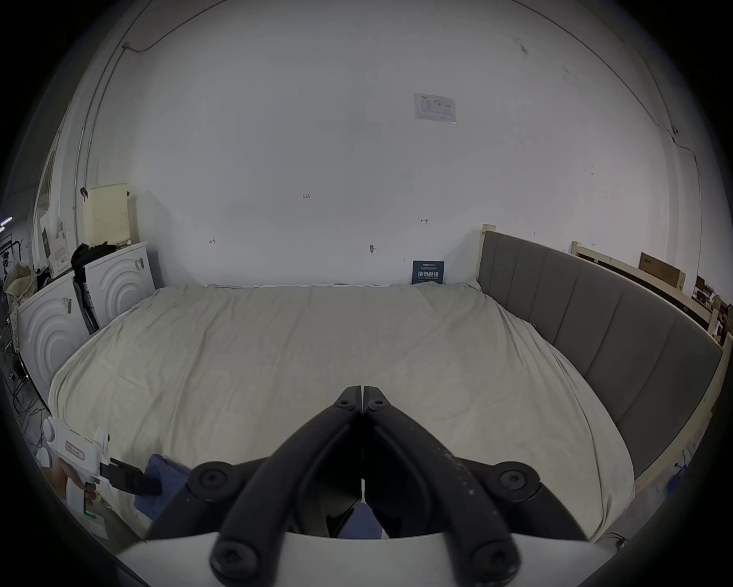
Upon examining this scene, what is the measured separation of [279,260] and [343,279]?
0.373 metres

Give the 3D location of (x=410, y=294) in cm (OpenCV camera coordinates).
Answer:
(20.1, 0.1, 96.8)

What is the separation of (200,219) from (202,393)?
1144mm

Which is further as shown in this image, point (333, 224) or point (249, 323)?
point (333, 224)

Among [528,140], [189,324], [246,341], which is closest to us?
[246,341]

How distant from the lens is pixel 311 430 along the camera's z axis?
0.223ft

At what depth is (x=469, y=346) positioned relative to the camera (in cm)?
56.4

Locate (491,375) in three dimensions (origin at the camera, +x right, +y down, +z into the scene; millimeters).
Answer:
(304, 198, 446)

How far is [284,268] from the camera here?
1.145 metres

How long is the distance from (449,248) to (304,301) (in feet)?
2.584

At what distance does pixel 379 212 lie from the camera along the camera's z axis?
104.0cm

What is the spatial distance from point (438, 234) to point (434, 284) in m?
0.265

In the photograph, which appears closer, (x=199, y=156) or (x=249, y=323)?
(x=249, y=323)

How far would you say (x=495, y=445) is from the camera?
0.947 feet

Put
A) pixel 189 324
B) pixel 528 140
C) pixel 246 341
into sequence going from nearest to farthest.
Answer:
pixel 246 341
pixel 189 324
pixel 528 140

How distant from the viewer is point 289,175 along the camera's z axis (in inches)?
37.89

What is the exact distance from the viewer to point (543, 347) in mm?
477

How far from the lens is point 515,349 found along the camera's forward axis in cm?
51.2

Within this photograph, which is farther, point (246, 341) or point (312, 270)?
point (312, 270)

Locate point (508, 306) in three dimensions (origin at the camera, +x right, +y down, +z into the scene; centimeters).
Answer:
(55.9, 4.8, 73.5)

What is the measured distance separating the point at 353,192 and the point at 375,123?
1.267 feet

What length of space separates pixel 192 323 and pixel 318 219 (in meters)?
0.763

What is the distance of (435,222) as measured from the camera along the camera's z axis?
3.453ft
